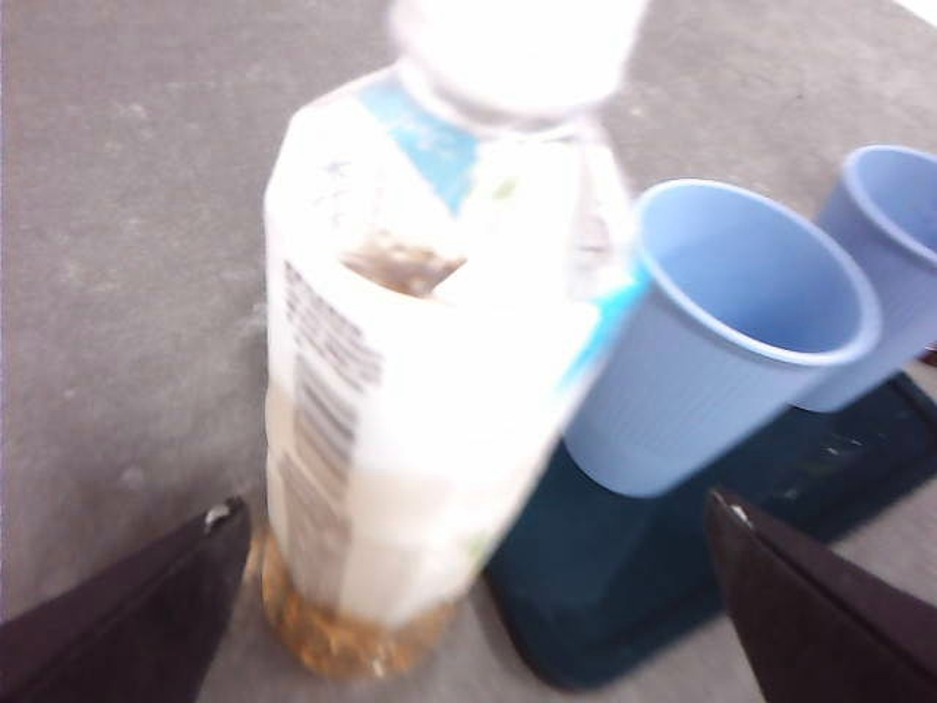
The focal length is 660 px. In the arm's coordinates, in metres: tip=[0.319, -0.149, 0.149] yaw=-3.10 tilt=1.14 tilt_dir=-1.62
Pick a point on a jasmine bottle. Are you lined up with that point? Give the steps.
Jasmine bottle: pixel (426, 366)
Where the gripper would land if lowered vertically: (484, 512)
Error right in the image ≈ -0.015 m
Error up in the image ≈ 0.001 m
Image right, in the arm's axes = (cos(yaw), sin(yaw)) = (cos(-3.10), sin(-3.10)) = (-0.999, -0.042)
Image up, in the arm's axes = (-sin(yaw), cos(yaw)) = (0.042, -0.999)
Move = error right · image right + error up · image up = -0.015 · (-0.999, -0.042) + 0.001 · (0.042, -0.999) = (0.015, 0.000) m
Target = tip + move = (0.319, -0.149) + (0.015, 0.000) = (0.334, -0.149) m
Distance to move = √(0.015² + 0.000²) = 0.015 m
Lined up (within 0.02 m)? 0.015 < 0.02, so yes
